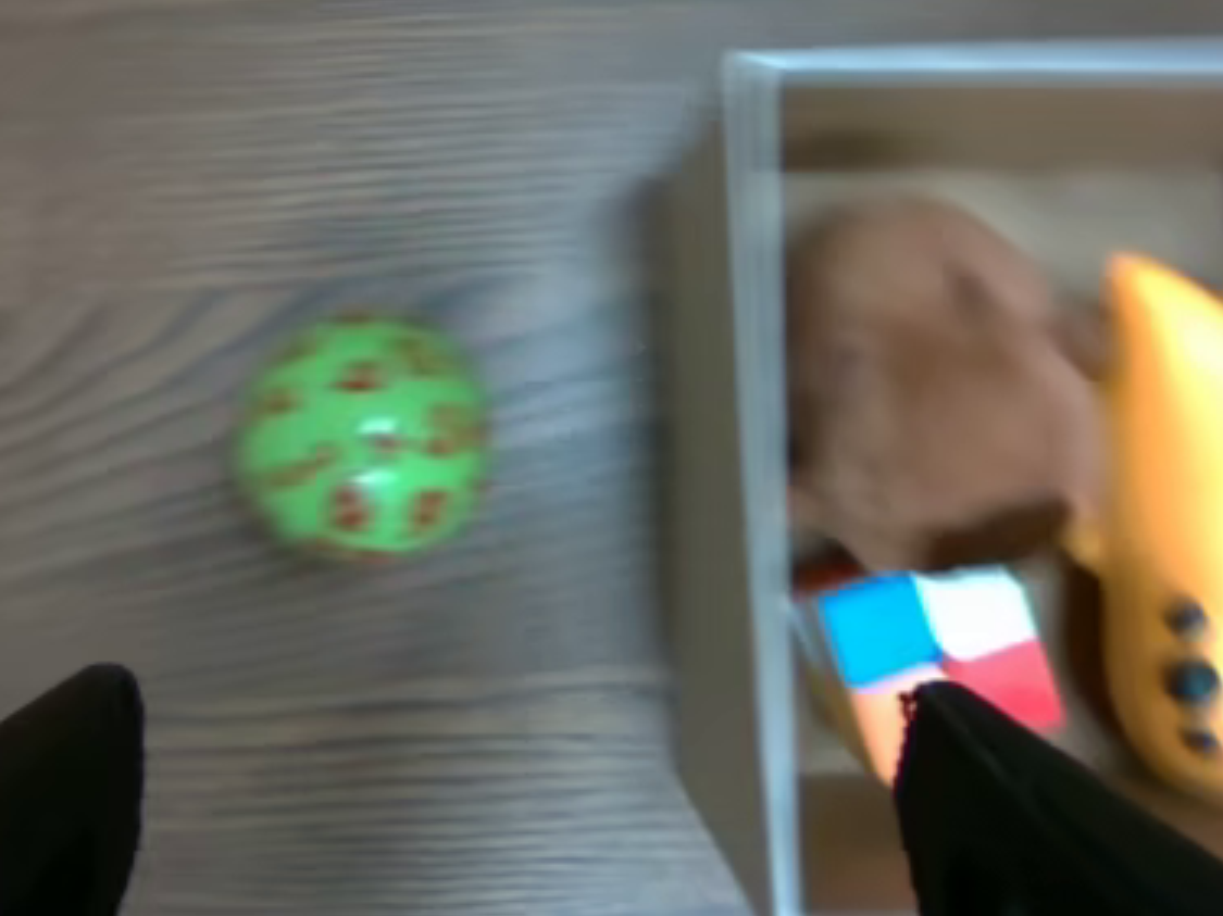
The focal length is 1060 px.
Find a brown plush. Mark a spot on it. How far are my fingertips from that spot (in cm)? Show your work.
Where the fingertips would meet: pixel (518, 720), depth ≈ 9.5 cm
Brown plush: pixel (940, 405), depth ≈ 21.7 cm
Ahead = object depth - fingertip depth = 21.7 - 9.5 = 12.2 cm
Right of the fingertips ≈ 8.5 cm
Down from the fingertips ≈ -2.1 cm
Straight-line distance = sqrt(ahead^2 + right^2 + down^2) = sqrt(12.2^2 + 8.5^2 + (-2.1)^2) = 15.0 cm
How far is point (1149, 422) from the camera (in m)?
0.277
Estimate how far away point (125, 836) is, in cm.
9.3
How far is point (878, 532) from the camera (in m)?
0.223
